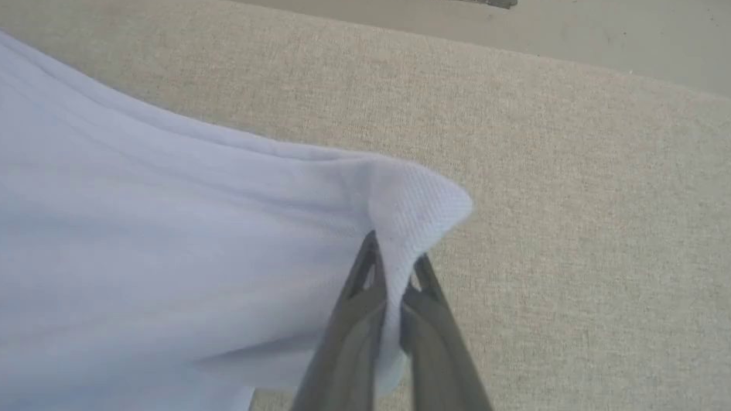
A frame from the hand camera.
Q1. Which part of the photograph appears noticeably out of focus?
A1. The gripper's fingers near the bottom

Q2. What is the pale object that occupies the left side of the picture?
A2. A piece of cloth

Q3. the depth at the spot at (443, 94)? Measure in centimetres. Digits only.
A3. 22.8

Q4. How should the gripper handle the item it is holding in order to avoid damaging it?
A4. It should keep a gentle but secure grip and move slowly so that the fabric neither snags nor stretches.

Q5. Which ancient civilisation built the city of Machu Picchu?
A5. The Inca civilisation

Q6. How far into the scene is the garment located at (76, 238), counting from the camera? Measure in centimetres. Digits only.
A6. 18.0

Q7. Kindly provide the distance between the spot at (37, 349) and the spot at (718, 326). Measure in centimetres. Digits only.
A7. 34.6

